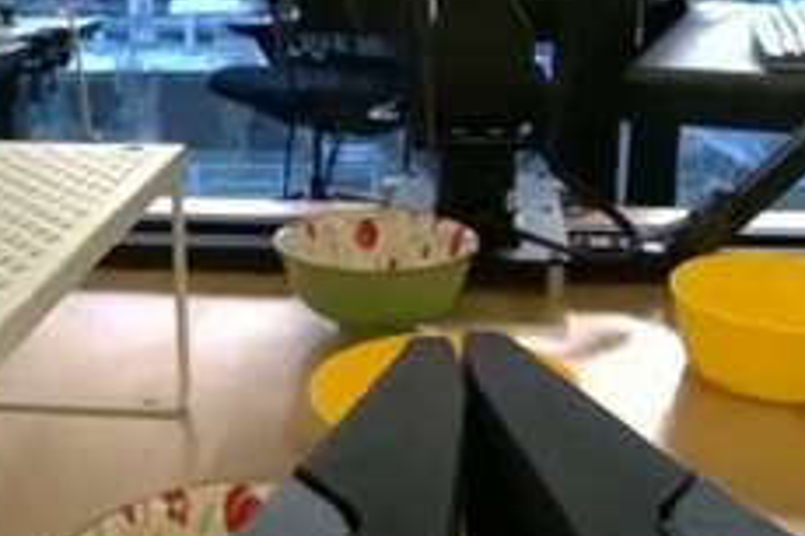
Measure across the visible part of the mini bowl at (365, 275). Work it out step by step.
True size ≈ 10.2 cm
Opposite edges: (288, 271), (467, 271)
Size in the image = 467 − 288 = 179 px
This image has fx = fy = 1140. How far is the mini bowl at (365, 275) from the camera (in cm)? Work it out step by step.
Depth = focal length × true size / size in the image = 1140 × 10.2 / 179 = 65.0 cm
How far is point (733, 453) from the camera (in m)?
0.535
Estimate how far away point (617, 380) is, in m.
0.617
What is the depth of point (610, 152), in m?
1.197
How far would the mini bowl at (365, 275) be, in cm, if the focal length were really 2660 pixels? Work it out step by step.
Depth = focal length × true size / size in the image = 2660 × 10.2 / 179 = 151.6 cm
